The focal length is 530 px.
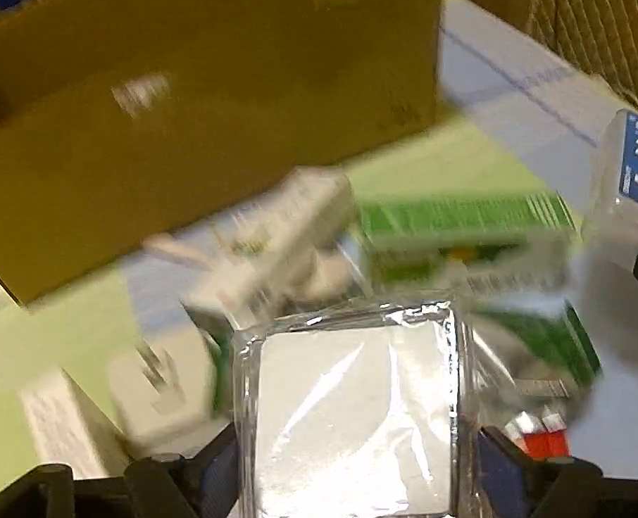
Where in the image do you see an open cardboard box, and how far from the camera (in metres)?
(179,142), 0.299 metres

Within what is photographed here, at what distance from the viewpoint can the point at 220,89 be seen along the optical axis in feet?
0.945

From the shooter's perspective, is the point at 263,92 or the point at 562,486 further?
the point at 263,92

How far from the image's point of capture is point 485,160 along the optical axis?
0.381 metres

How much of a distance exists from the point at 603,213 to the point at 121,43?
420 mm

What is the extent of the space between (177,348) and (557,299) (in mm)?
222

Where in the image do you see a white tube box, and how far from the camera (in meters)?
(270,255), 0.287 meters

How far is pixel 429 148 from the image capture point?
395 millimetres

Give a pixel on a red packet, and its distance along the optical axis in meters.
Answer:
(541, 438), 0.222 meters

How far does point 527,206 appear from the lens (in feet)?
0.885

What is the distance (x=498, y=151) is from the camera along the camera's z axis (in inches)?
15.27

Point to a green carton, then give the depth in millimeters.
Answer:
[467,234], 262 millimeters

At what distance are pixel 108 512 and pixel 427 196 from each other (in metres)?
0.313

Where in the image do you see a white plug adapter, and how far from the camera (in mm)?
[158, 395], 245 mm

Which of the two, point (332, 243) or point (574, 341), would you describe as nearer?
point (574, 341)

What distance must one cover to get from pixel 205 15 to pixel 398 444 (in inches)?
17.73

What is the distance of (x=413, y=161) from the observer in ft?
1.265

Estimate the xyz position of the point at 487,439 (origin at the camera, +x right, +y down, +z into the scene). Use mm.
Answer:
(42, 45, 121)

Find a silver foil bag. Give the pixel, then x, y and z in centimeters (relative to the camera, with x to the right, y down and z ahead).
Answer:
[531, 346], at (10.1, 4.1, 23.4)

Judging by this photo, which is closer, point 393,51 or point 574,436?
point 574,436

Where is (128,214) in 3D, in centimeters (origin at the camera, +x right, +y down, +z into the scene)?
(-11.9, -2.9, 31.2)

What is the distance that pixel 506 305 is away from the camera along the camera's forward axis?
0.297 meters

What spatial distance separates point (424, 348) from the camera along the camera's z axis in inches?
5.44
